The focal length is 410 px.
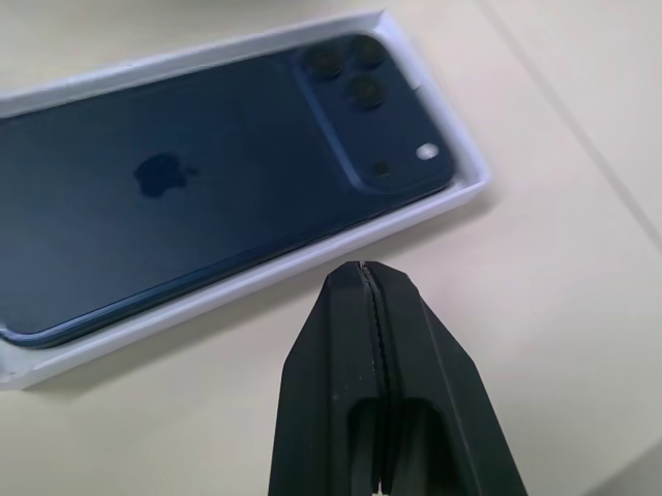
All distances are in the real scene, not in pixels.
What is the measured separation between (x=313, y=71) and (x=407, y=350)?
13.9cm

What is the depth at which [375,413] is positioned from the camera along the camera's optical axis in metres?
0.06

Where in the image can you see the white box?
[432,206]

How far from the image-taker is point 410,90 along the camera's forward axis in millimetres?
179

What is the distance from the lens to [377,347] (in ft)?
0.21

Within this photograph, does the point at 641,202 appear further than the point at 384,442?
Yes

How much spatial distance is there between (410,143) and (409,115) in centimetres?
1.4

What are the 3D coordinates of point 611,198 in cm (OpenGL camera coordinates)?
(14.5, 2.4, -20.4)

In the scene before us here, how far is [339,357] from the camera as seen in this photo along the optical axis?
2.44 inches

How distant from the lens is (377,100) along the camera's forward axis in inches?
6.76

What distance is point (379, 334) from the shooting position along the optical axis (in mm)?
68

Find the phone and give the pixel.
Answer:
(197, 196)

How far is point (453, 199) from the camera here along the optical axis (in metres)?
0.17

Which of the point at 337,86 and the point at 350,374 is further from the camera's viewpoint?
the point at 337,86

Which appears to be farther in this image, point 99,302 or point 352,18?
point 352,18

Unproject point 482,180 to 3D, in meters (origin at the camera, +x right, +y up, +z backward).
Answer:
(0.067, 0.029, -0.173)

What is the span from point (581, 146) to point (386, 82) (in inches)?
4.56

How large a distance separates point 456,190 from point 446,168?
0.033ft

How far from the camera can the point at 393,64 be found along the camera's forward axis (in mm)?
183
